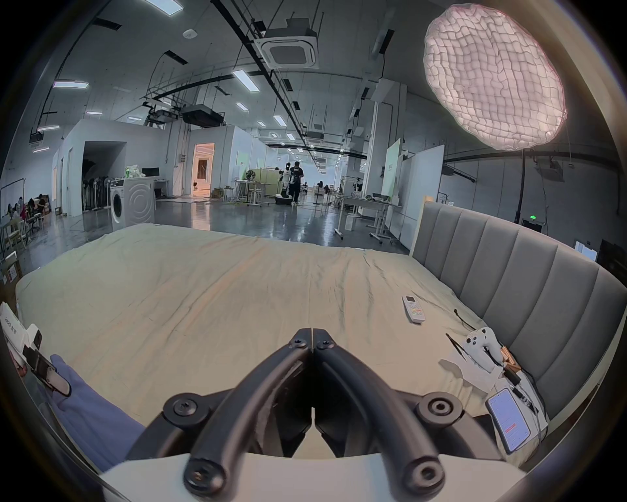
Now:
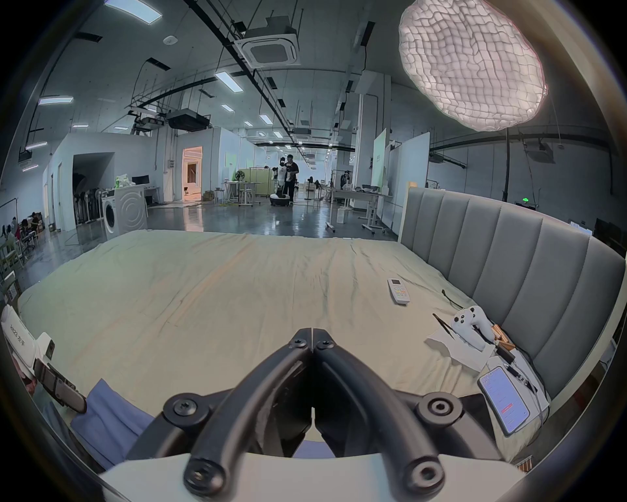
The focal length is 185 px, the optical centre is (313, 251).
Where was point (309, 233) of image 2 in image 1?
[316, 239]
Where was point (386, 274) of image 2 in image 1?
[401, 290]
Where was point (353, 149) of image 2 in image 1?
[364, 156]
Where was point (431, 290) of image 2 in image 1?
[444, 309]
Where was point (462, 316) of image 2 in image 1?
[475, 338]
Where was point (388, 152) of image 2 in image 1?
[400, 162]
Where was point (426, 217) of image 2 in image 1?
[441, 234]
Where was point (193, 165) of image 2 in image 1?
[204, 161]
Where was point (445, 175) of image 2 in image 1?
[455, 188]
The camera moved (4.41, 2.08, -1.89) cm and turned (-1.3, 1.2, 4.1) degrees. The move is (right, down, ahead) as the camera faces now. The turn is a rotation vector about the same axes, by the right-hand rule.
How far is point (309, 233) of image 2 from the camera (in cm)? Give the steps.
Same point in image 1: (316, 239)
Lens distortion: small
Corrected for the turn = (316, 239) rotated by (1.3, -1.2, -4.1) degrees = (311, 235)
Parallax in x = 311 - 309 = 2 px, too small to triangulate
Depth by eye ≈ 302.5 cm
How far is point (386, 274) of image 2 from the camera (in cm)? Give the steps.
Same point in image 1: (401, 290)
Lens distortion: too large to triangulate
Depth by eye ≈ 66.0 cm
